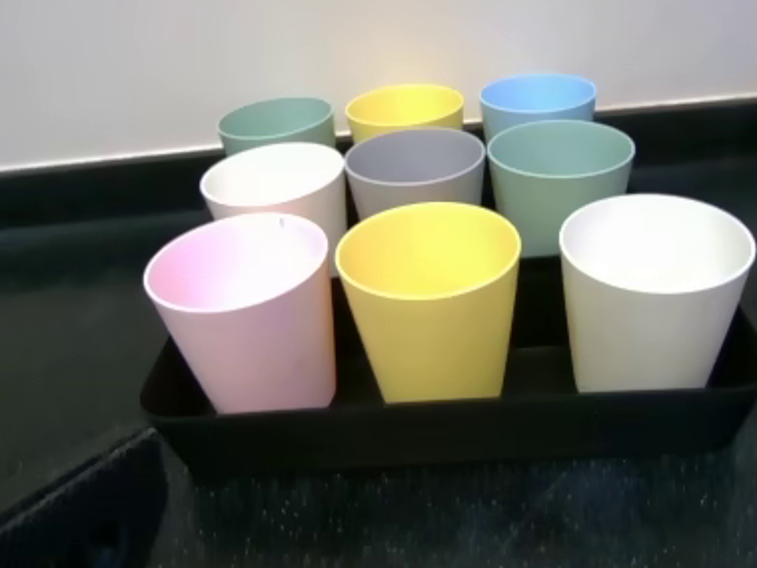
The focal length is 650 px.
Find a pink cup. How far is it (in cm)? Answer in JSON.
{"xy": [236, 275], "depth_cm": 31.2}
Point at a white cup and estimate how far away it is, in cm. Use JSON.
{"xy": [658, 251], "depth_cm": 28.7}
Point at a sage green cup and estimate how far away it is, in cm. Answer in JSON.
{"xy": [574, 183], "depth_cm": 31.7}
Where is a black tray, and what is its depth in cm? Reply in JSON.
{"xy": [542, 423], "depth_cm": 26.8}
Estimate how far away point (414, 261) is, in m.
0.312
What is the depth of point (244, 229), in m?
0.310
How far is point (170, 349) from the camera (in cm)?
29.9
